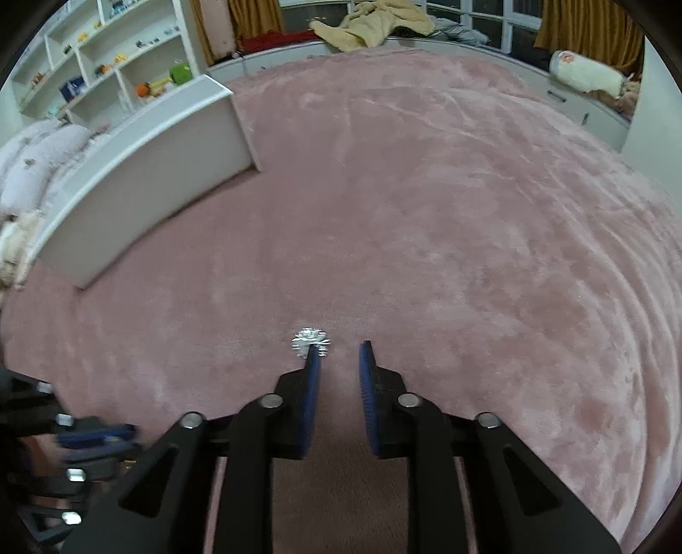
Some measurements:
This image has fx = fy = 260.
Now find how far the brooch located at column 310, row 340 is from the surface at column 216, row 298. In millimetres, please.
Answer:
It comes to 80 millimetres.
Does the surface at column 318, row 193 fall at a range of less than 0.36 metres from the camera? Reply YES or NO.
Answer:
YES
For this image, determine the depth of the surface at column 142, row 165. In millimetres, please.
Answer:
It's roughly 176 millimetres from the lens.
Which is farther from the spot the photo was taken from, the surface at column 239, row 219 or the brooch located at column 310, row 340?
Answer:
Probably the surface at column 239, row 219.
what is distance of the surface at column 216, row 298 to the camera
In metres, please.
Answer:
Somewhere near 0.177 metres.
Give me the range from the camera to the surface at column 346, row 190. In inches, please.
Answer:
It's 8.6 inches away.
